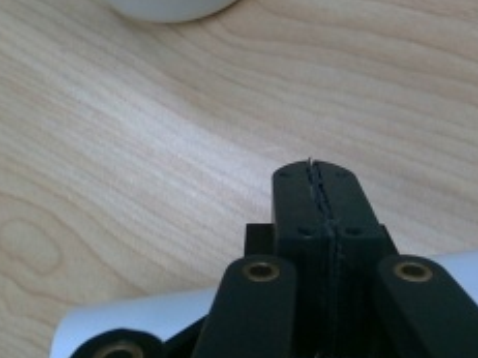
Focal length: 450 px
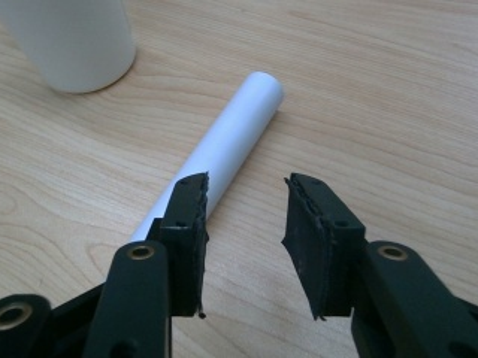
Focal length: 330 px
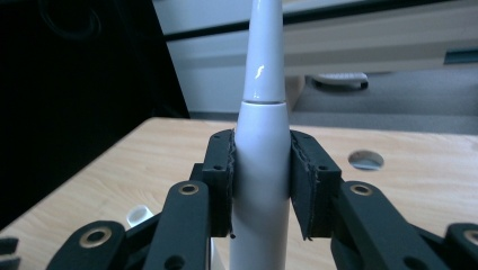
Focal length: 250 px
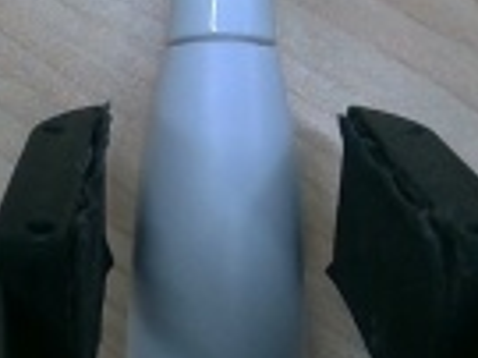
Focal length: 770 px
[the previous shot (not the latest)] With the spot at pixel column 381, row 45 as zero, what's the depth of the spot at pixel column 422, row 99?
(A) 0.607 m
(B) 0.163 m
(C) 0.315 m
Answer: (C) 0.315 m
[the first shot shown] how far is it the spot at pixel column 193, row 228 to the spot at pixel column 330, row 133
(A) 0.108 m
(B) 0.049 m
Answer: (B) 0.049 m
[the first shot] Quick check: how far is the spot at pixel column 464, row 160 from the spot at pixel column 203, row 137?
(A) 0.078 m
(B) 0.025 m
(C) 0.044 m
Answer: (A) 0.078 m
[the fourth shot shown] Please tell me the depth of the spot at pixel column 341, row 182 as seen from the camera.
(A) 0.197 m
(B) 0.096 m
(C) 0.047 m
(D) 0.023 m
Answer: (B) 0.096 m
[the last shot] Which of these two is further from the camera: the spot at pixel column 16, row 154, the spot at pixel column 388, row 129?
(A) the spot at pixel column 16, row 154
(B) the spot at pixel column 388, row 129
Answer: (A) the spot at pixel column 16, row 154
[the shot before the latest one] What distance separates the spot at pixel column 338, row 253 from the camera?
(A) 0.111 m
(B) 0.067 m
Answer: (B) 0.067 m
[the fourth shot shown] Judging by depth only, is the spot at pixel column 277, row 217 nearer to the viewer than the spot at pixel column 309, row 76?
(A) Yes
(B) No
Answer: (A) Yes
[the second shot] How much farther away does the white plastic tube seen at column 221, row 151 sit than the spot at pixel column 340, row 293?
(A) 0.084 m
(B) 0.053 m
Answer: (A) 0.084 m
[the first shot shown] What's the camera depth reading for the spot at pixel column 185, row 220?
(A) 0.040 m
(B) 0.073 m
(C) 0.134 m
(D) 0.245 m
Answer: (C) 0.134 m
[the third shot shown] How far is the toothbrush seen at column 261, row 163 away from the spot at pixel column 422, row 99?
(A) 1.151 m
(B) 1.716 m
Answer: (B) 1.716 m
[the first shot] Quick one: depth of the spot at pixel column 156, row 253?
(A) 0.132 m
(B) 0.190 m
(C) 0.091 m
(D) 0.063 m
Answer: (A) 0.132 m
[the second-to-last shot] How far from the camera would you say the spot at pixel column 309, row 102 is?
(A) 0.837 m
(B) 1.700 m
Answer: (B) 1.700 m
